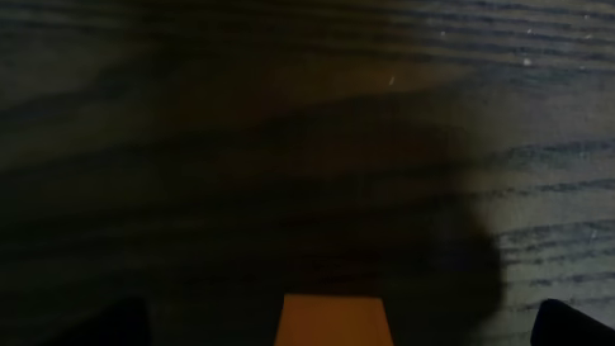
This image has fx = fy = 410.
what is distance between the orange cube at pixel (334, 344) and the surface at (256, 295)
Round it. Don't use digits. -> Three centimetres
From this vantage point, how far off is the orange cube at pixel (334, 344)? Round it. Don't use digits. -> Nine centimetres
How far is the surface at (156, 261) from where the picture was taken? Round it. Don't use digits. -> Eleven centimetres
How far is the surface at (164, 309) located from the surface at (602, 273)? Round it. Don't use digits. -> Twelve centimetres
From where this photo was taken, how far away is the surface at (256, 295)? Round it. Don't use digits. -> Eleven centimetres
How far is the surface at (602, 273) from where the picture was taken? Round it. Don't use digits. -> Ten centimetres
